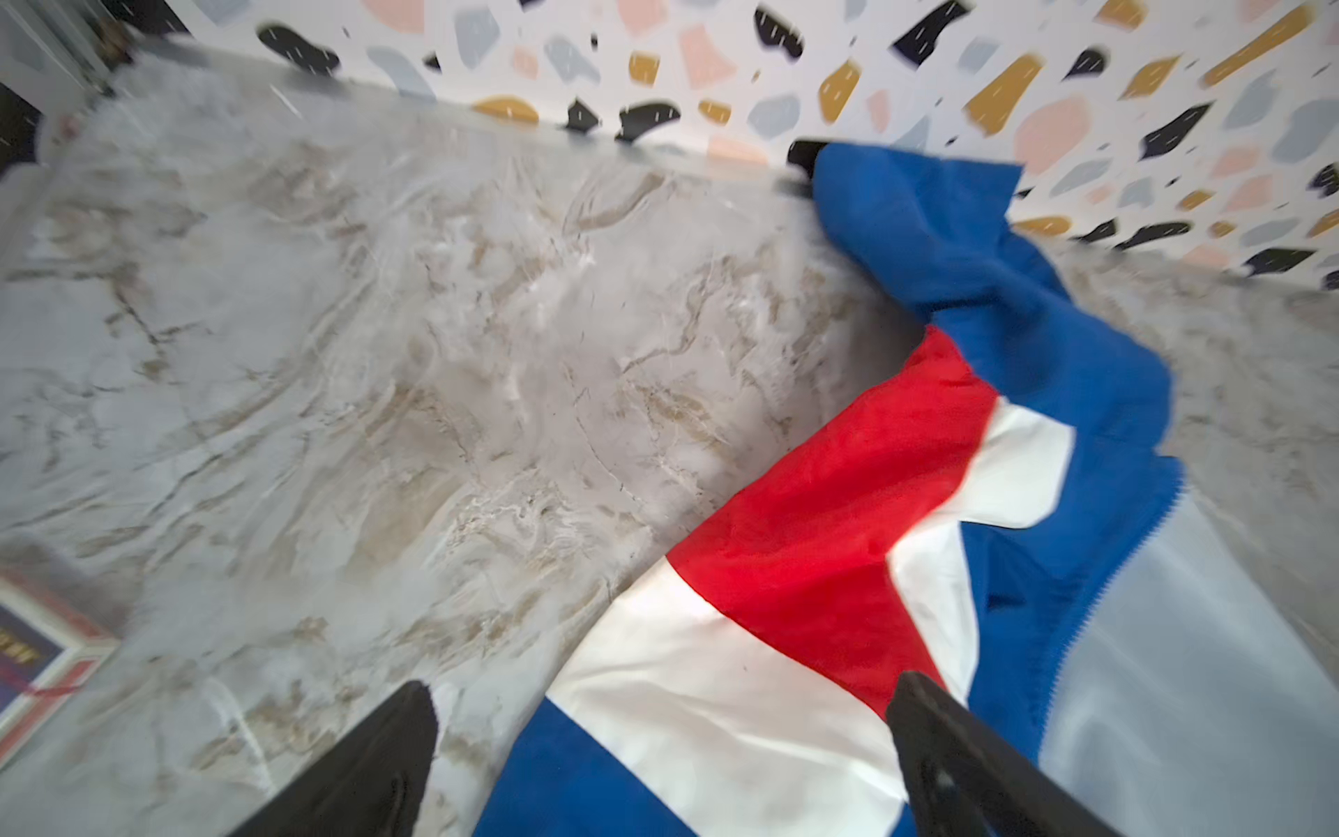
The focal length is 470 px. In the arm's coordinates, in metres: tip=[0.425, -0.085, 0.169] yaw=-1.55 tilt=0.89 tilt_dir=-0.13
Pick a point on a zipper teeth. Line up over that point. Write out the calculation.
Zipper teeth: at (1109, 582)
Where the gripper would land: (600, 682)
Gap right in the image ~ 0.270 m
Gap up in the image ~ 0.043 m
Image right, in the arm's axes = (cos(yaw), sin(yaw)) = (cos(-1.55), sin(-1.55)) = (0.021, -1.000)
Image up, in the arm's axes = (-sin(yaw), cos(yaw)) = (1.000, 0.021)
Move = gap right * image right + gap up * image up = 0.270 * (0.021, -1.000) + 0.043 * (1.000, 0.021) = (0.049, -0.269) m
Target = tip + move = (0.425, -0.085) + (0.049, -0.269) = (0.474, -0.354) m
Distance to move = sqrt(0.049**2 + (-0.269)**2) = 0.273 m
Lined up before moving (within 0.02 m)? 0.273 >= 0.02, so no
